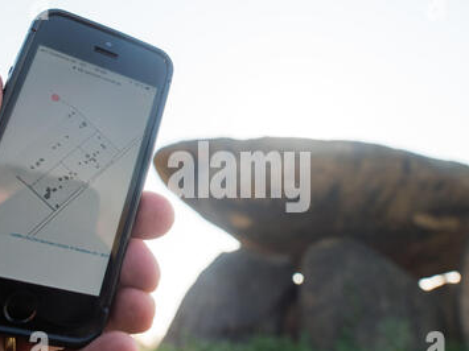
From the camera, how far is the phone screen in millimeters? Leave out the unit.
=> 239
